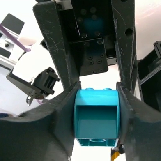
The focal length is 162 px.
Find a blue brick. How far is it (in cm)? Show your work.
Location: (95, 121)
Opposite edges: (96, 89), (96, 146)
Span in the image = 146 - 89 = 57 px
True span ≈ 4.3 cm
Distance = focal length · true span / span in the image = 162 · 4.3 / 57 = 12.2 cm
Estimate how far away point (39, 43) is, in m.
0.334
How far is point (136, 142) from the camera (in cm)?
6.3
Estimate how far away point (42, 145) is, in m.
0.062
